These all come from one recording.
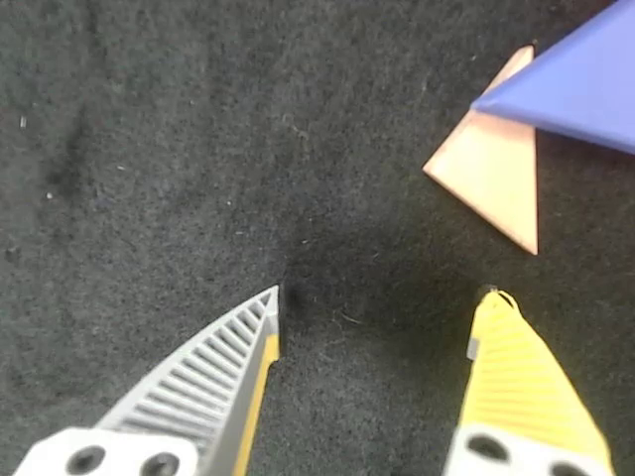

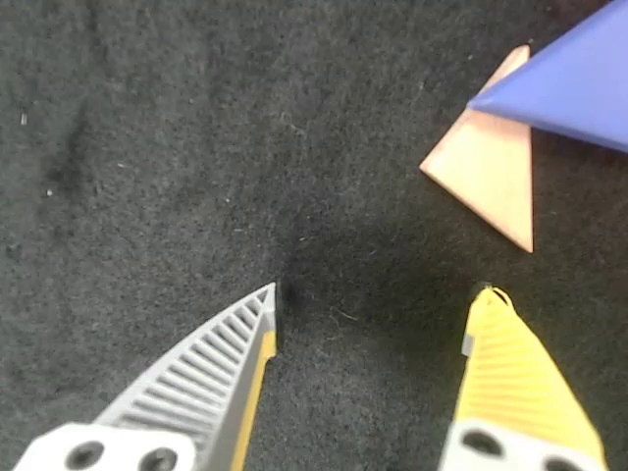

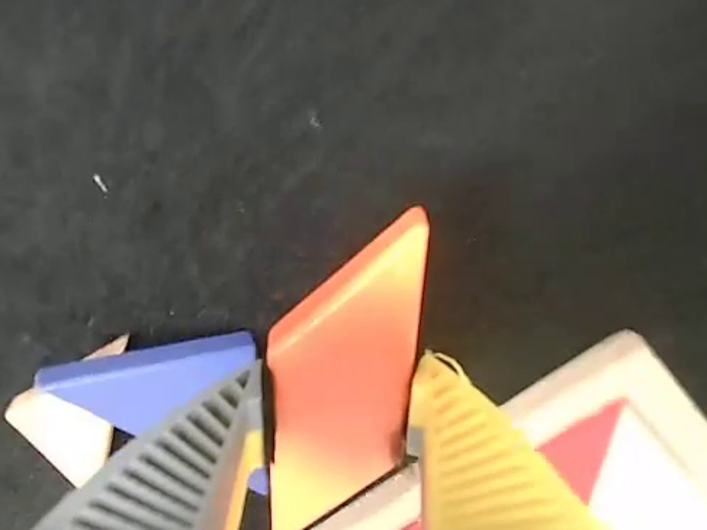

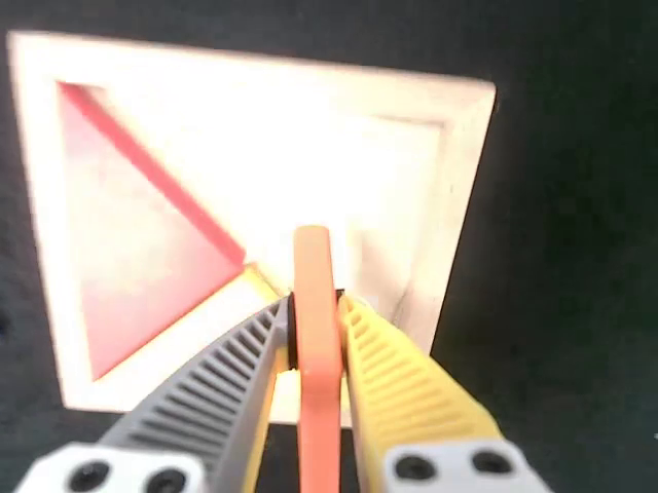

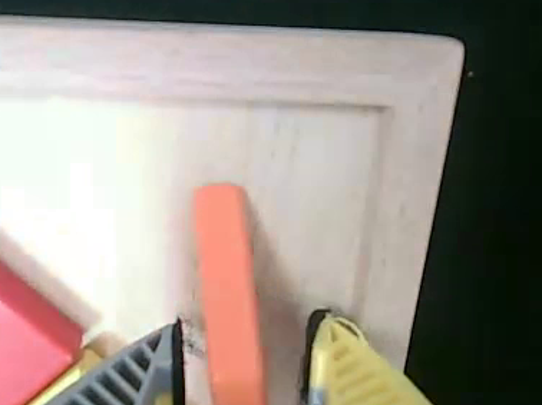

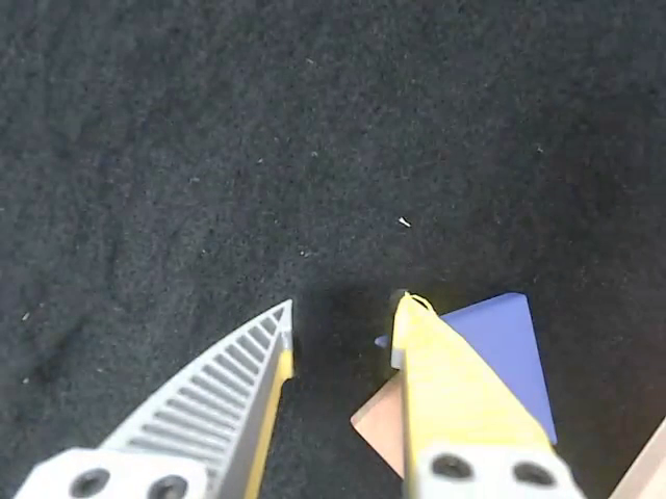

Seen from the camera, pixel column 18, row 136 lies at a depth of 6 in.
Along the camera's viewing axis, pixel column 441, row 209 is 6 in out.
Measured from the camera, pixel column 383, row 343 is 6 in away.
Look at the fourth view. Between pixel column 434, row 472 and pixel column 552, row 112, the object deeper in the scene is pixel column 552, row 112.
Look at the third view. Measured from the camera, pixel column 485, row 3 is 5 in away.
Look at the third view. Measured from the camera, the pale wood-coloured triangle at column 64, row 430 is 6 in away.
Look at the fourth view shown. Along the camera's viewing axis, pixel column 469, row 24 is 5 in out.
